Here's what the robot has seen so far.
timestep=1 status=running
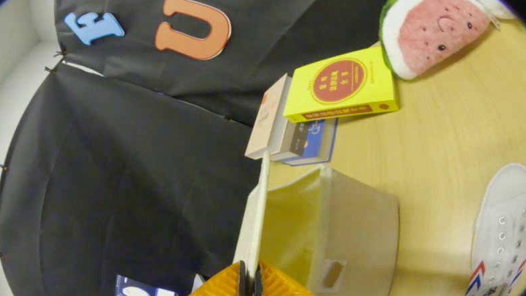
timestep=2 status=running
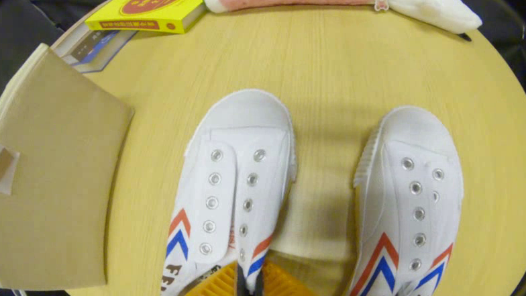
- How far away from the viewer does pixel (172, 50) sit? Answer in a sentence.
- The estimated depth of pixel (172, 50) from the camera is 29.5 centimeters.
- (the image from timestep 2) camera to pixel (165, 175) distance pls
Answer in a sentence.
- Pixel (165, 175) is at a depth of 20.5 centimeters.
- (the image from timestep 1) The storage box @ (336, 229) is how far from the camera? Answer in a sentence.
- Measured from the camera, the storage box @ (336, 229) is 18.9 centimeters away.
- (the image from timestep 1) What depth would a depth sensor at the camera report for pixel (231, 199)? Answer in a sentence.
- Looking through the camera, pixel (231, 199) is about 102.1 centimeters away.
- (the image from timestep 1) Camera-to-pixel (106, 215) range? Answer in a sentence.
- Seen from the camera, pixel (106, 215) lies at a depth of 82.3 centimeters.
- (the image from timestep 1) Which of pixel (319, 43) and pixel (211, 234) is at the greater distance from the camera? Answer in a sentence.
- Of the two, pixel (319, 43) and pixel (211, 234), the farther is pixel (211, 234).
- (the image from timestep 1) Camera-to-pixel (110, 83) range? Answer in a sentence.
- The depth of pixel (110, 83) is 96.8 centimeters.
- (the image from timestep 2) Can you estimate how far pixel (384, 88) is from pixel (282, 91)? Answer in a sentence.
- In the real scene, pixel (282, 91) and pixel (384, 88) are separated by 11.1 centimeters, point to point.
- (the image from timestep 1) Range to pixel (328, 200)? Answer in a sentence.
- Relative to the camera, pixel (328, 200) sits at a depth of 20.1 centimeters.
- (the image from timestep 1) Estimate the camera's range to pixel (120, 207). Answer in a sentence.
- In camera coordinates, pixel (120, 207) has a depth of 86.5 centimeters.
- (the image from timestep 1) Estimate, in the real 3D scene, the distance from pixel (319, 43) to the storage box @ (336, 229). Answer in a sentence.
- Pixel (319, 43) and the storage box @ (336, 229) are 67.3 centimeters apart.
